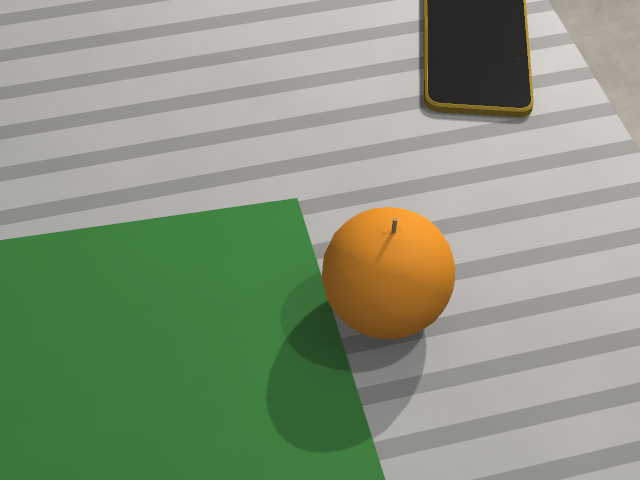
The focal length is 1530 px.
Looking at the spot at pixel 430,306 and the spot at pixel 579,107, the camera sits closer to the spot at pixel 430,306.
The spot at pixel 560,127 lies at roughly 99.8cm from the camera.
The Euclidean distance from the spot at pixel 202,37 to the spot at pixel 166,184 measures 13.9cm.
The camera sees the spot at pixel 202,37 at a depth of 103.9cm.
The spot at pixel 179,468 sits 80.8cm from the camera.
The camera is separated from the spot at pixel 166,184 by 94.7cm.
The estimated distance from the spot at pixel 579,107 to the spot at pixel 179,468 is 38.1cm.
